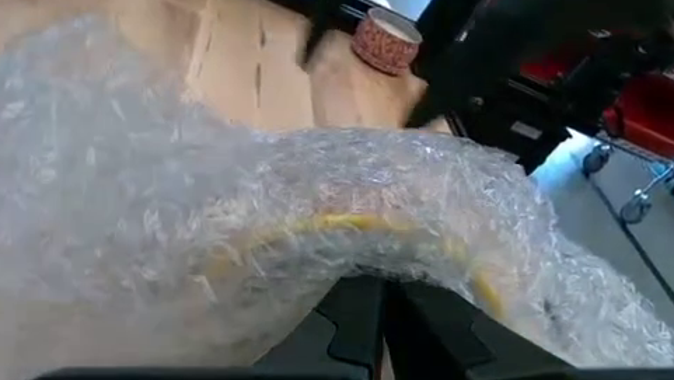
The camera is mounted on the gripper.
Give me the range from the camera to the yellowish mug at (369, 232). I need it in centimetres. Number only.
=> 9.3
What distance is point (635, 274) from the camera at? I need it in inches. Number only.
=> 72.9
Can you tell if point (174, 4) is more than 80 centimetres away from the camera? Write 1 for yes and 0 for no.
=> 0
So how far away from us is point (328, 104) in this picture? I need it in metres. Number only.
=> 0.331
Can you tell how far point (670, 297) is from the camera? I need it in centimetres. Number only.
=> 188.4
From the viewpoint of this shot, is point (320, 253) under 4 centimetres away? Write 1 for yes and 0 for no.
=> 0
